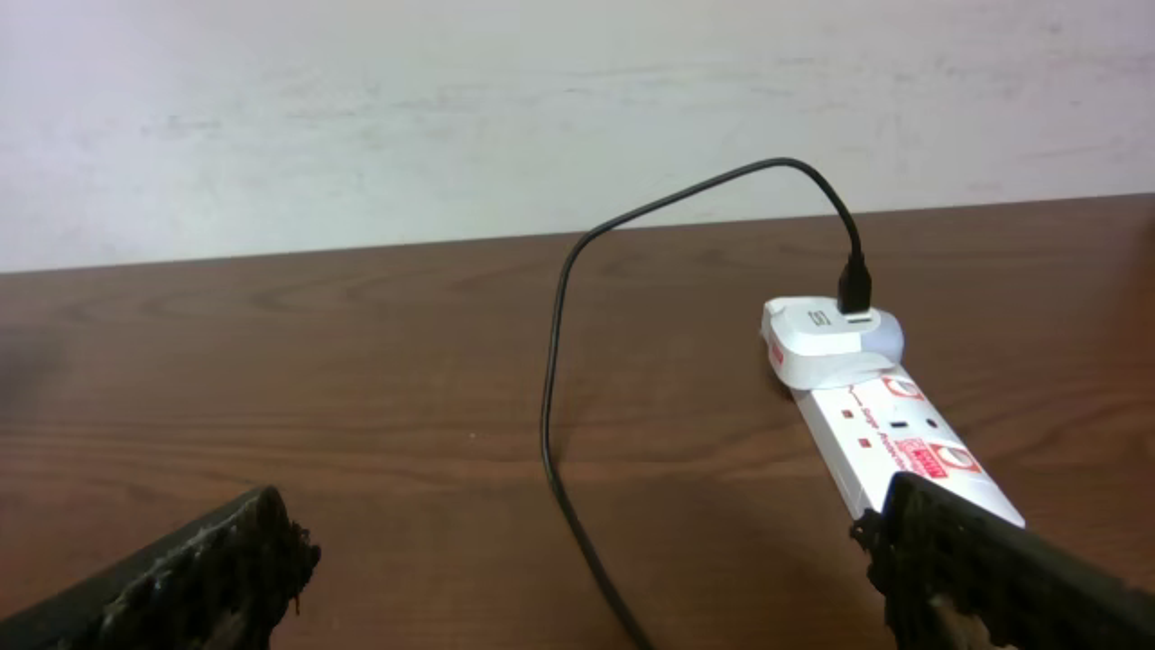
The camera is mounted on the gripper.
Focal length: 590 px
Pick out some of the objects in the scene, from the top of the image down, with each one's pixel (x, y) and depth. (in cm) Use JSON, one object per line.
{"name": "black USB cable", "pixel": [854, 293], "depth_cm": 33.2}
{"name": "white charger plug", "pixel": [868, 421], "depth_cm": 30.9}
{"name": "white power strip", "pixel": [865, 432], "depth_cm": 30.3}

